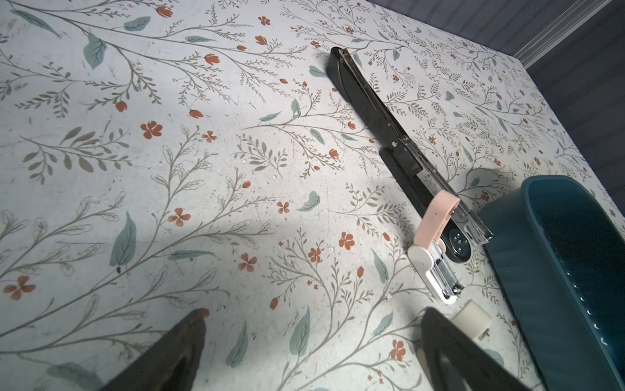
In what sideways direction, relative to this photo, does the pink stapler have to be moved to line up with the gripper?
1) right
2) left
-> 2
To widen the gripper's gap from the blue tray located at x=569, y=303, is a move to the left or to the right needed?
1) left
2) right
-> 1
